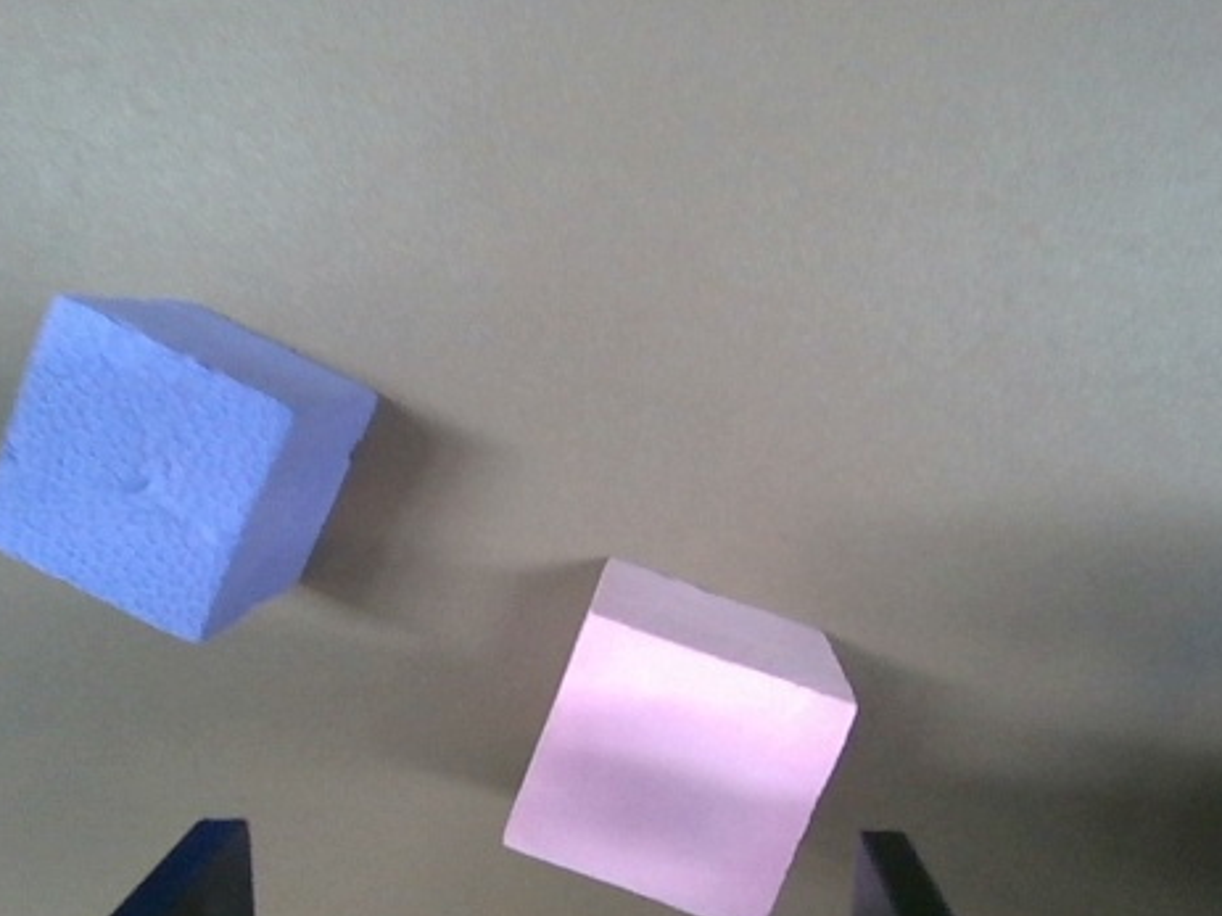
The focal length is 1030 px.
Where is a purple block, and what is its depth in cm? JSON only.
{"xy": [164, 465], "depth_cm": 22.2}
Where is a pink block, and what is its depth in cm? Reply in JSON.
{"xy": [682, 745], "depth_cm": 22.3}
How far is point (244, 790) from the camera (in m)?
0.296
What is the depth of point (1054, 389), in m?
0.266
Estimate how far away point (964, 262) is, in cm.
26.2
